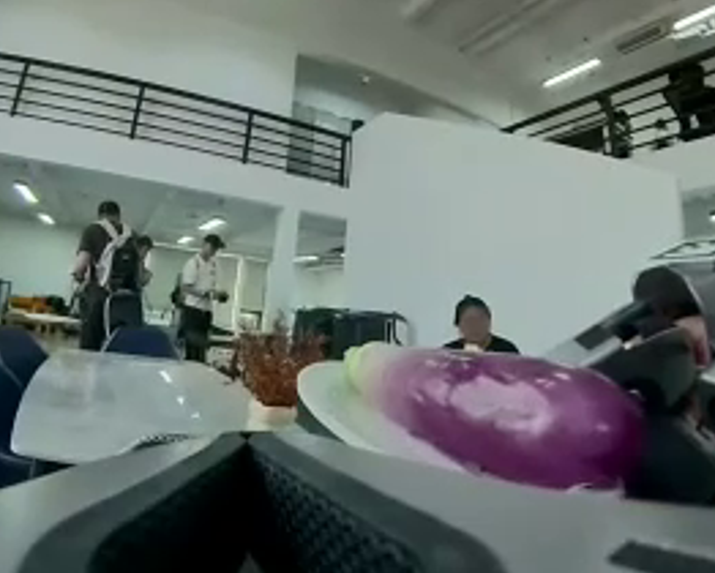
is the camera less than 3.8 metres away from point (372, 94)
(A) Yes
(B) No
(B) No
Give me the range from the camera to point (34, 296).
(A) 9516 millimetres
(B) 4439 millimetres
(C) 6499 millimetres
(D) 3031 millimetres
(C) 6499 millimetres
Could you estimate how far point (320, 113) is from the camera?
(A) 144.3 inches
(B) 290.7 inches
(B) 290.7 inches
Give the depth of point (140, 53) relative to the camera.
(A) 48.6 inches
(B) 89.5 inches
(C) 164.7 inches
(C) 164.7 inches
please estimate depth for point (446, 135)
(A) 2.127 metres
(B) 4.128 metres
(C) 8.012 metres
(B) 4.128 metres
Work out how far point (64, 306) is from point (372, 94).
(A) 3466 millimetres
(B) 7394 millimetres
(B) 7394 millimetres
